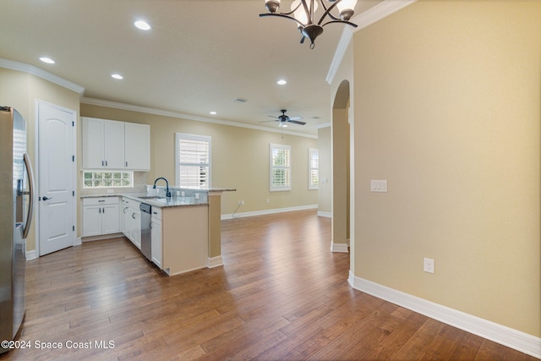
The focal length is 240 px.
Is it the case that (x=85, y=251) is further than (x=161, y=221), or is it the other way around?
(x=85, y=251)

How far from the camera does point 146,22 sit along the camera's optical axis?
2.53m

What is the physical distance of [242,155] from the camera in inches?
293

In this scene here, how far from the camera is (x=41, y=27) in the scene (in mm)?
2619

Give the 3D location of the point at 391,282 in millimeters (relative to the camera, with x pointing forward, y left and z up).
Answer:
(2381, -1202, -1013)

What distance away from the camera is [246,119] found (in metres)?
6.90

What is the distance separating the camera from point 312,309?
7.41 ft

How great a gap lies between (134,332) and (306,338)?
1.36 m

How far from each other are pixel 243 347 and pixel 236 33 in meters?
3.05

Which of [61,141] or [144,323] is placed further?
[61,141]

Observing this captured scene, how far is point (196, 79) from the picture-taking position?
4047 millimetres

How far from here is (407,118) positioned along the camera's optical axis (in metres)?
2.25

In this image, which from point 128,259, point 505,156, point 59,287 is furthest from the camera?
point 128,259

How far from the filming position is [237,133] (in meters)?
7.35

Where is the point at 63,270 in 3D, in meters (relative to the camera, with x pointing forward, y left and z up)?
(3.22, 2.77, -1.20)

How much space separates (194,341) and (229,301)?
0.62 m

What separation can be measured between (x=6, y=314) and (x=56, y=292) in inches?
41.4

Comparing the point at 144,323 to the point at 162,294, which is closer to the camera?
the point at 144,323

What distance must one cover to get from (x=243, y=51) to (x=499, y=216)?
3.13 meters

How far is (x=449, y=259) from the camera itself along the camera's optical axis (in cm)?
203

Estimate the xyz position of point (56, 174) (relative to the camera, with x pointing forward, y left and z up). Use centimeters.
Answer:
(397, 354, 10)

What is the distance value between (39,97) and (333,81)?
456 cm

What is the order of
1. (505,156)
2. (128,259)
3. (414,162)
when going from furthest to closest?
1. (128,259)
2. (414,162)
3. (505,156)
